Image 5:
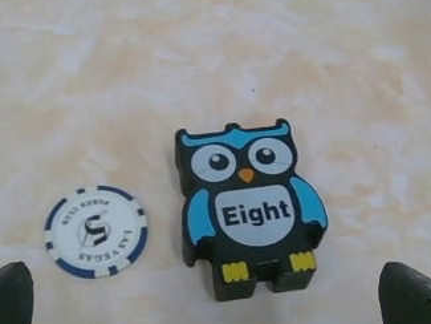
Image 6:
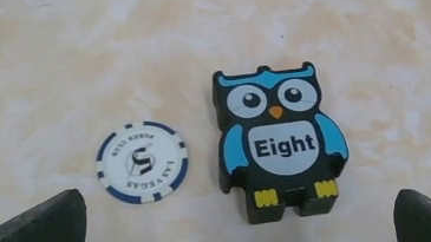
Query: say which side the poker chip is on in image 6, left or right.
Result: Left.
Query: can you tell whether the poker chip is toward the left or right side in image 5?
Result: Left.
